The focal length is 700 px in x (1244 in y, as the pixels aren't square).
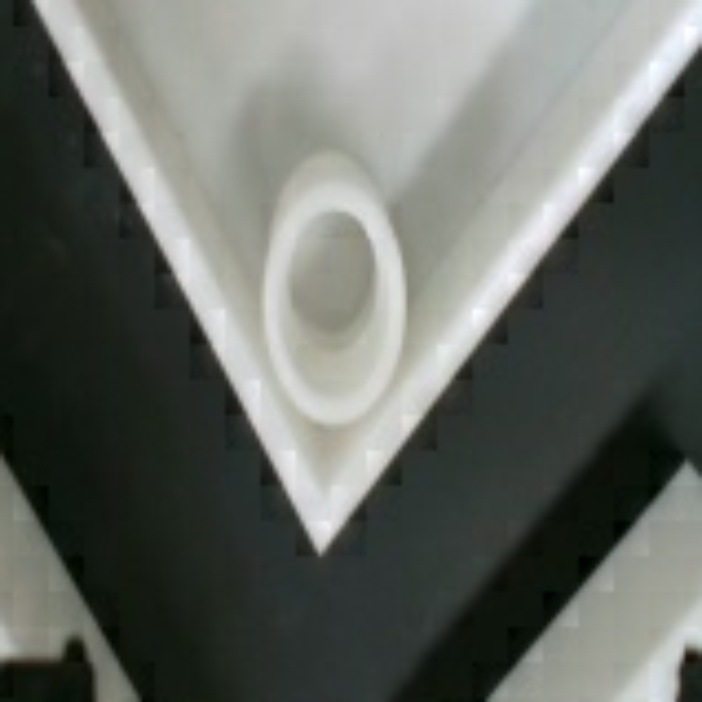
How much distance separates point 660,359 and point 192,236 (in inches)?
5.08

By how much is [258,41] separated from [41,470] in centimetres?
8.8

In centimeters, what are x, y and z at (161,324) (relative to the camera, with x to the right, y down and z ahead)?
(-5.0, -0.4, 18.2)

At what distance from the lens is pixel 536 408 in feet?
0.636

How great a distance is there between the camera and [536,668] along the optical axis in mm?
197

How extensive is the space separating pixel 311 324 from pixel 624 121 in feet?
0.258

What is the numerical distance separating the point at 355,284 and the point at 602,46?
0.225 ft

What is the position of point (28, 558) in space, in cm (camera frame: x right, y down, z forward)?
(-8.3, 3.0, 18.0)

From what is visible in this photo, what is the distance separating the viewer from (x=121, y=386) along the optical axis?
0.605 ft

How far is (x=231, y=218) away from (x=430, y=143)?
2.02 inches

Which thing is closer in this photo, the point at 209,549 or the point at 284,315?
the point at 284,315

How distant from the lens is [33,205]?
0.175 m

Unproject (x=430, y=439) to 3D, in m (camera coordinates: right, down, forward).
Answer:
(0.022, 0.014, 0.193)

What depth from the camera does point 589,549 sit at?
20.2 cm

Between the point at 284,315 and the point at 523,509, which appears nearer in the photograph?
the point at 284,315

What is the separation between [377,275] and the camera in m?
0.160

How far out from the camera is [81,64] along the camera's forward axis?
0.458 ft

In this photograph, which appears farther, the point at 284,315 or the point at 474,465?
the point at 474,465

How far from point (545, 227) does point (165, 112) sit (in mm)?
91

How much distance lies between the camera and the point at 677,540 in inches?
7.33

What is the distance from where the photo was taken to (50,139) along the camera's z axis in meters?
0.172
